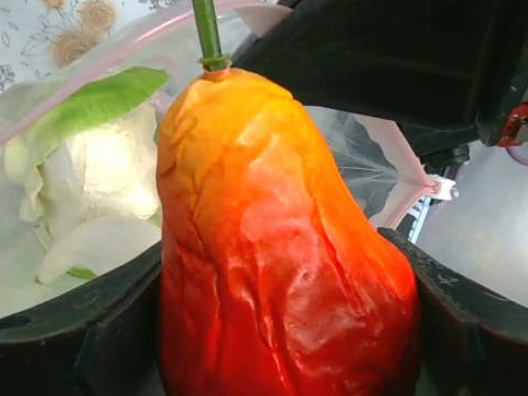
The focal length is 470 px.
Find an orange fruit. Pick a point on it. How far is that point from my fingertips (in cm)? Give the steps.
Where the fingertips would meet: at (286, 236), depth ≈ 14.9 cm
Orange fruit: at (282, 260), depth ≈ 8.4 cm
Ahead = object depth - fingertip depth = 8.4 - 14.9 = -6.5 cm
Right of the fingertips ≈ 0.0 cm
Down from the fingertips ≈ -0.4 cm
Straight-line distance = sqrt(ahead^2 + right^2 + down^2) = sqrt((-6.5)^2 + 0.0^2 + (-0.4)^2) = 6.5 cm
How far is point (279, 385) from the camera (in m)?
0.081
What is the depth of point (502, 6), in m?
0.108
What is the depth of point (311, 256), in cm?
8.6
